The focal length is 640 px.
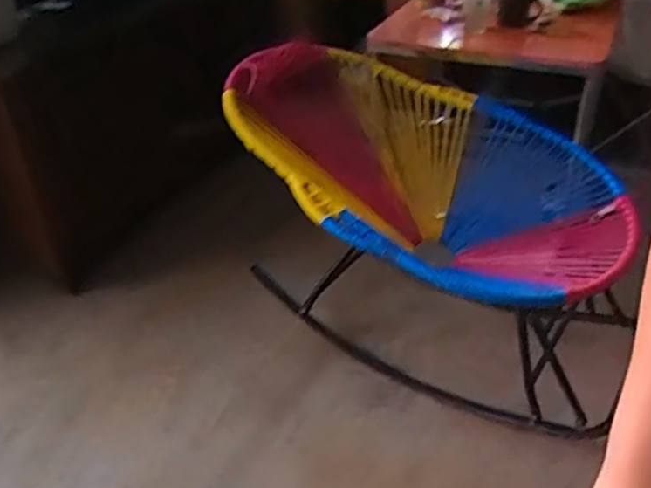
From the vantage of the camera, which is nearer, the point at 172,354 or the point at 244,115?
the point at 244,115

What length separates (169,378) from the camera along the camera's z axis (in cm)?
166.9

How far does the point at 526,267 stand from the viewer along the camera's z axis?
1.433 meters

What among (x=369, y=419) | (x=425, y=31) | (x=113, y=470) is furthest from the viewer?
(x=425, y=31)

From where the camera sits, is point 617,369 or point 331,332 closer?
point 617,369

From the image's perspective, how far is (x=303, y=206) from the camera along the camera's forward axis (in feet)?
4.214

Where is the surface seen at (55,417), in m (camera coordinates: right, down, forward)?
(-0.640, 0.411, 1.523)

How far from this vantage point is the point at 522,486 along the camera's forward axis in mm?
1315

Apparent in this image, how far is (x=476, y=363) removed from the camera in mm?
1738

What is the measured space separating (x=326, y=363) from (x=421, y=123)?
0.698 metres

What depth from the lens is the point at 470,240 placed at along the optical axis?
1592 millimetres

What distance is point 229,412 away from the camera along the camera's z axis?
1.567 m

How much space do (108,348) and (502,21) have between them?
1.466 metres

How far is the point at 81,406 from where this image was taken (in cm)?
156.2

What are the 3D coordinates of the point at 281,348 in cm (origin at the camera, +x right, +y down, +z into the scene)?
(-11.6, 27.6, 169.3)

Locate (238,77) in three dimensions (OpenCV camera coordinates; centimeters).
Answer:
(-19.9, -38.2, 147.0)

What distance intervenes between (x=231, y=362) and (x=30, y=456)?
513 millimetres

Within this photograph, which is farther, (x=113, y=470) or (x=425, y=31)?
(x=425, y=31)

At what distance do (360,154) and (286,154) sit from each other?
0.548 meters

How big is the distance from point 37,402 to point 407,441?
2.912 feet

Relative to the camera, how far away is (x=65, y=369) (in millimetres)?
1622

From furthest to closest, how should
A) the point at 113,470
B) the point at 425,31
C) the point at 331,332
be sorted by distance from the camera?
the point at 425,31
the point at 331,332
the point at 113,470

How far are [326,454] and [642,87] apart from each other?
5.393ft
